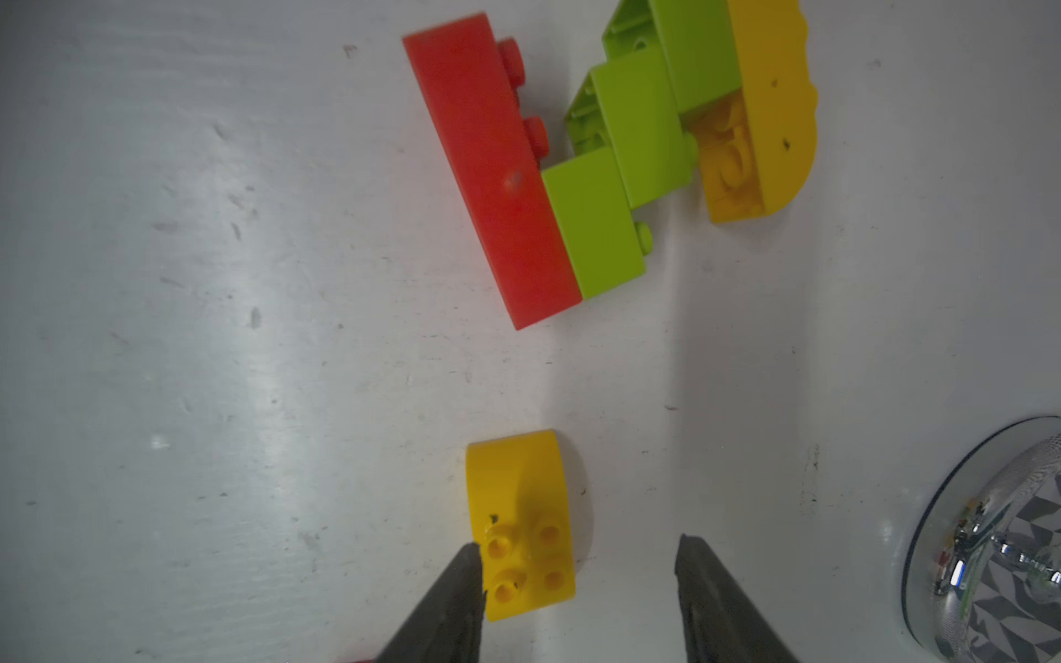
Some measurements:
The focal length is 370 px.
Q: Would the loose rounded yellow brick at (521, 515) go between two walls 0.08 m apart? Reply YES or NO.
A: YES
